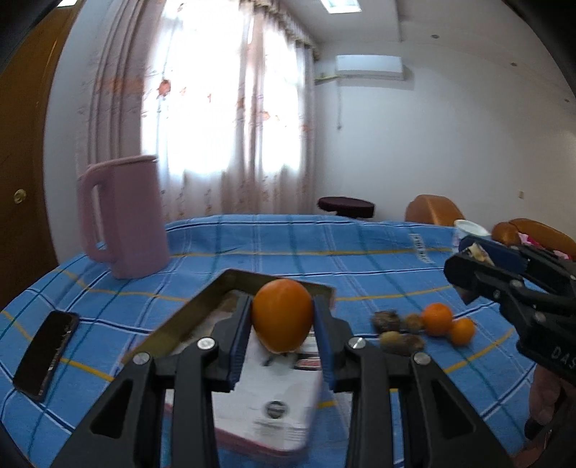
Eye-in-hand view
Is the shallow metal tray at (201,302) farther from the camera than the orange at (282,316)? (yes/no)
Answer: Yes.
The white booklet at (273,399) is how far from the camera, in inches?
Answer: Approximately 6.1in.
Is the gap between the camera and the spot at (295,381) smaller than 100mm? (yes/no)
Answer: No.
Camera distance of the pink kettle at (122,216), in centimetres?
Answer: 29.7cm from the camera.
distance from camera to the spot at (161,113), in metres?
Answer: It's 0.805m away.
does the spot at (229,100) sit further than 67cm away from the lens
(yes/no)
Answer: Yes.
